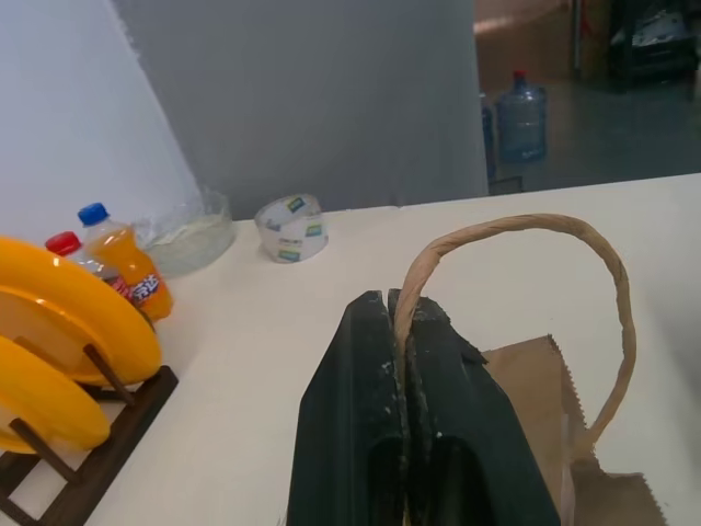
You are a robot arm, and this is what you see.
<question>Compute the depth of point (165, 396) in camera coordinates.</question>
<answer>41.9 centimetres</answer>
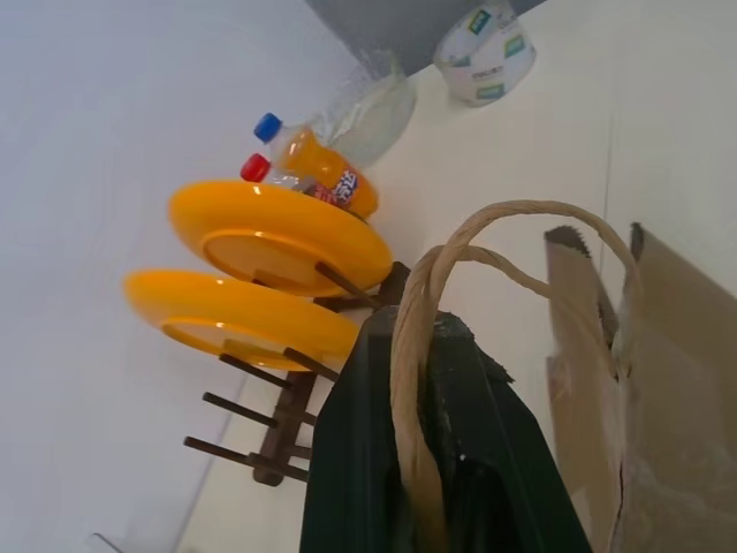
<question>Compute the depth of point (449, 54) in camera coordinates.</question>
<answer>49.3 centimetres</answer>
